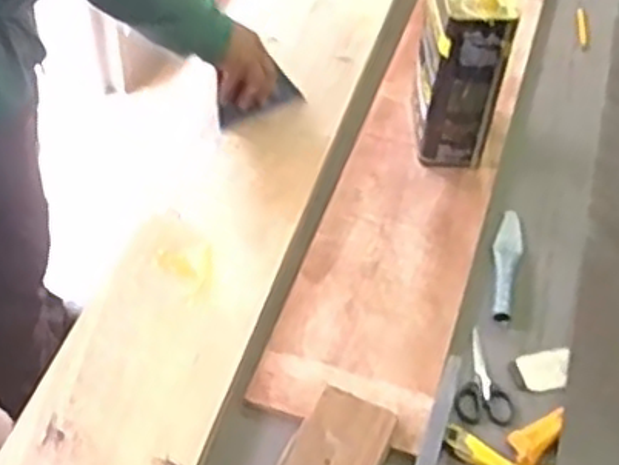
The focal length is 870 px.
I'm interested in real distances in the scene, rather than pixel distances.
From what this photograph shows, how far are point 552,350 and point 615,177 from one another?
1.107ft

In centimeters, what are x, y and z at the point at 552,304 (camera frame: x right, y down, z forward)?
(29.7, 8.9, 110.7)

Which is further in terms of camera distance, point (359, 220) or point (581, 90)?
point (581, 90)

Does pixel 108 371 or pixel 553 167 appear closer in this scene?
pixel 108 371

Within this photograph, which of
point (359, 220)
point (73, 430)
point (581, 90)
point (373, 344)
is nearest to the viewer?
point (73, 430)

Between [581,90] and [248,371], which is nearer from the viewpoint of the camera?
[248,371]

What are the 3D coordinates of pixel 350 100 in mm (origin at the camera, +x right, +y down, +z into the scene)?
(60, -198, 1334)

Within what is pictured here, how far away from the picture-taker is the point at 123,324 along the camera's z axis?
995mm

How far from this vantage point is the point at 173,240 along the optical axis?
109.4 cm

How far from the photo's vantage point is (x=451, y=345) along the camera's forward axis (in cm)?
103.5

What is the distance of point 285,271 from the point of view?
43.08 inches

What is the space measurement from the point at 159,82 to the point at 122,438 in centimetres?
164.6

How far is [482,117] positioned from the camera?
117.7 cm

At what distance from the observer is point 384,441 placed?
92.3 cm

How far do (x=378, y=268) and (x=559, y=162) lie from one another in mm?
352

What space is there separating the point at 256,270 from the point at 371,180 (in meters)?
0.244

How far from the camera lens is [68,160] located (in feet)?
7.853

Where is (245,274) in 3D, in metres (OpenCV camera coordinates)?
(-0.080, 0.053, 1.074)

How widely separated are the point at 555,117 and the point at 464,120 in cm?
23.4

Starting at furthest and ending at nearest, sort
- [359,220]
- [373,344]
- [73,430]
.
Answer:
[359,220]
[373,344]
[73,430]

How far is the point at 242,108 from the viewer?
1.267 metres

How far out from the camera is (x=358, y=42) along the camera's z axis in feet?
4.638

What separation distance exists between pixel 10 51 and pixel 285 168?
0.404 metres
